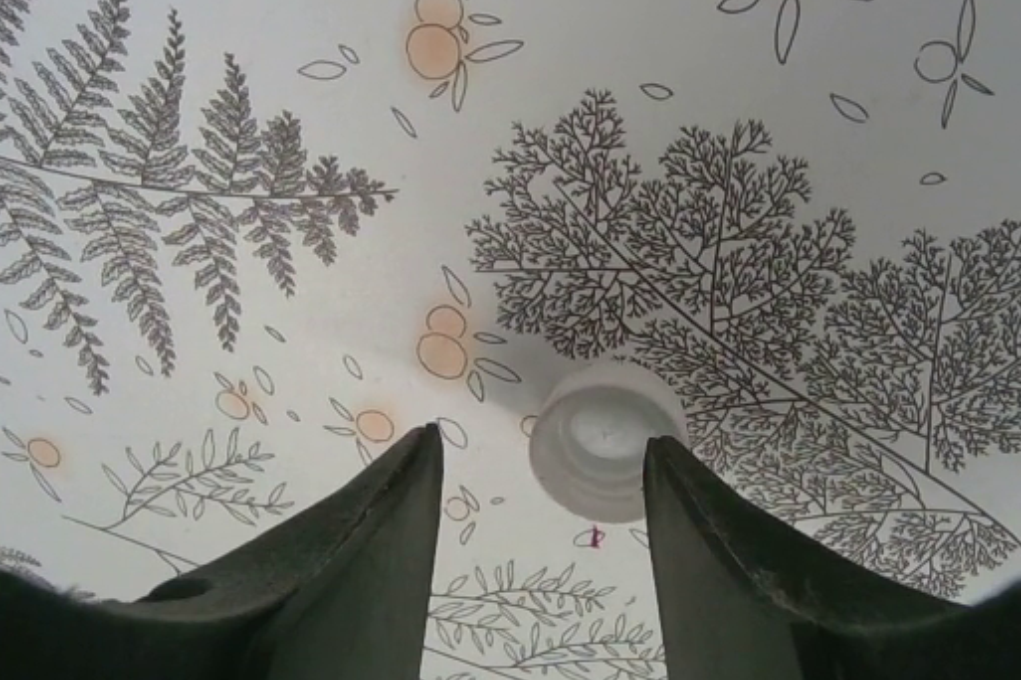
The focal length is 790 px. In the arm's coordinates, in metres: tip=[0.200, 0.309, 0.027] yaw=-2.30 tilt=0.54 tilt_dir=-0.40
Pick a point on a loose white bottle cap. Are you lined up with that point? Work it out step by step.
Loose white bottle cap: at (606, 442)
Spot straight below the gripper: (554, 418)
Offset right in the image ≈ 0.010 m
Offset up in the image ≈ -0.004 m
Image right, in the arm's axes = (cos(yaw), sin(yaw)) = (cos(-2.30), sin(-2.30)) = (-0.666, -0.746)
Image up, in the arm's axes = (-sin(yaw), cos(yaw)) = (0.746, -0.666)
Move = offset right × image right + offset up × image up = 0.010 × (-0.666, -0.746) + (-0.004) × (0.746, -0.666) = (-0.010, -0.005) m
Target = tip + move = (0.200, 0.309) + (-0.010, -0.005) = (0.190, 0.304) m
Distance to move = √((-0.010)² + (-0.005)²) = 0.011 m
Lined up (within 0.02 m)? 0.011 < 0.02, so yes
